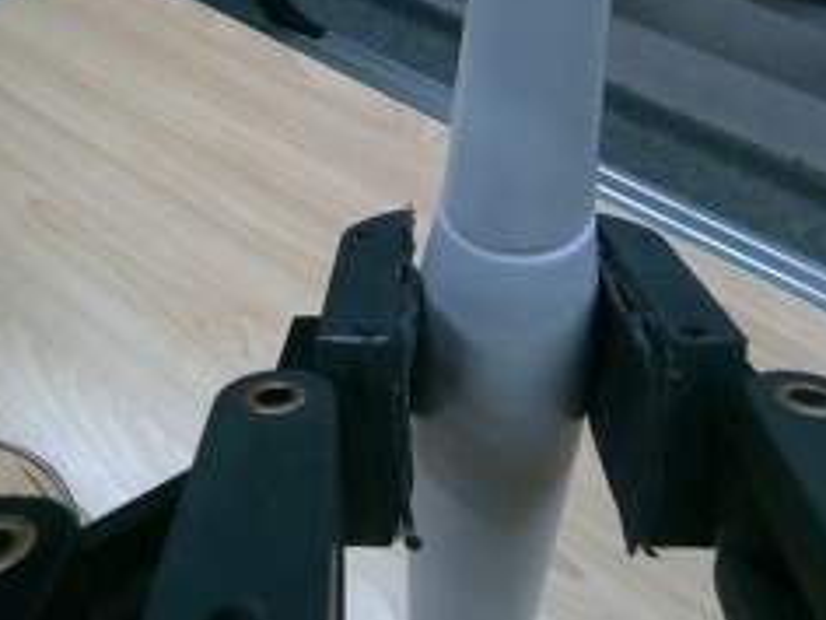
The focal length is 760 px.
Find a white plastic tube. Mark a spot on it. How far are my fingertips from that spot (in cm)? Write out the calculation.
Where the fingertips would meet: pixel (489, 271), depth ~ 11.2 cm
White plastic tube: pixel (530, 138), depth ~ 7.8 cm
Ahead = object depth - fingertip depth = 7.8 - 11.2 = -3.4 cm
Right of the fingertips ~ 0.1 cm
Down from the fingertips ~ -1.6 cm
Straight-line distance = sqrt(ahead**2 + right**2 + down**2) = sqrt((-3.4)**2 + 0.1**2 + (-1.6)**2) = 3.8 cm
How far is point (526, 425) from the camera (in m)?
0.092
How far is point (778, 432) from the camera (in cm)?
6.5
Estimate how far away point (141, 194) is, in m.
0.408
